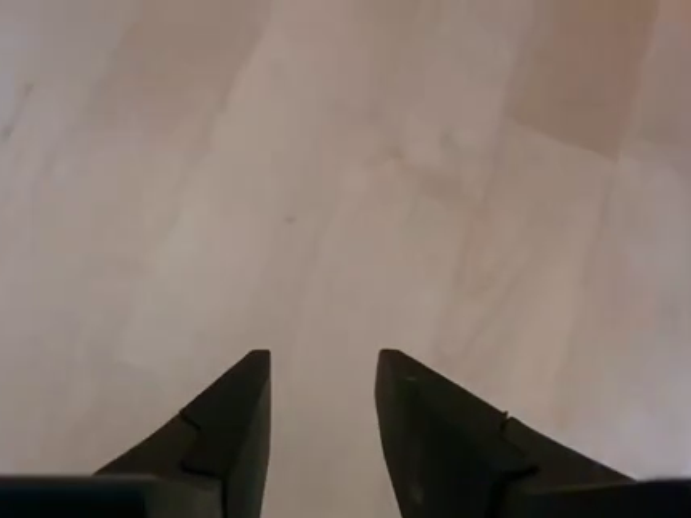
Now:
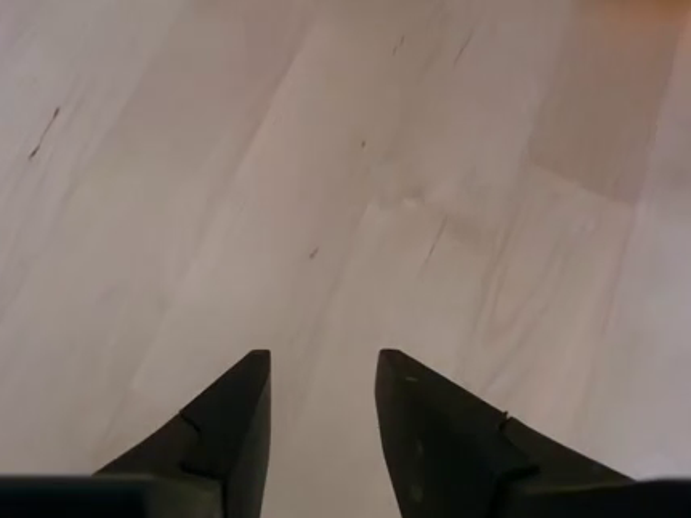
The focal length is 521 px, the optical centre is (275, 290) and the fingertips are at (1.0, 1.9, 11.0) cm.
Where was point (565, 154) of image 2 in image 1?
[543, 110]
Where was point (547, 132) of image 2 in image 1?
[524, 87]
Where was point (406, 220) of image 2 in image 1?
[385, 184]
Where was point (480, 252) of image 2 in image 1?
[459, 215]
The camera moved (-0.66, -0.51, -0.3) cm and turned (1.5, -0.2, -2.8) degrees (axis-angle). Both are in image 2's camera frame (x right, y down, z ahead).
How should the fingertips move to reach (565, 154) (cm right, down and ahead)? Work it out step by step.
In image 1: (543, 110)
Lens distortion: small
Corrected for the turn = (543, 110) rotated by (-1.5, 0.2, 2.8) degrees = (551, 138)
Disparity in y = 138 − 154 = -16 px
Pixels from centre = 138 − 290 = -152 px
Depth = (focal length × move down − pixels from centre × move ahead) / disparity = (521 × (-0.51) − (-152) × (-0.3)) / (-16) = (-265.71 − 45.6) / (-16) = -311.31 / (-16) = 19.5 cm
Right of the camera = (x − centre x) × depth / focal length = (565 − 275) × 19.5 / 521 = 10.9 cm
Down from the camera = (y − centre y) × depth / focal length = (154 − 290) × 19.5 / 521 = -5.1 cm
From the fingertips = (right, down, depth) − fingertips = (10.9, -5.1, 19.5) − (1.0, 1.9, 11.0) = (9.9, -7.0, 8.5) cm
Between the fingers? no
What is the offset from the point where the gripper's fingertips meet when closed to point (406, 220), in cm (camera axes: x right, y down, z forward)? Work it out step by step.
In image 1: (385, 184)
Lens distortion: small
Corrected for the turn = (385, 184) rotated by (-1.5, 0.2, 2.8) degrees = (391, 204)
Disparity in y = 204 − 220 = -16 px
Pixels from centre = 204 − 290 = -86 px
Depth = (focal length × move down − pixels from centre × move ahead) / disparity = (521 × (-0.51) − (-86) × (-0.3)) / (-16) = (-265.71 − 25.8) / (-16) = -291.51 / (-16) = 18.2 cm
Right of the camera = (x − centre x) × depth / focal length = (406 − 275) × 18.2 / 521 = 4.6 cm
Down from the camera = (y − centre y) × depth / focal length = (220 − 290) × 18.2 / 521 = -2.4 cm
From the fingertips = (right, down, depth) − fingertips = (4.6, -2.4, 18.2) − (1.0, 1.9, 11.0) = (3.6, -4.3, 7.2) cm
Between the fingers? no
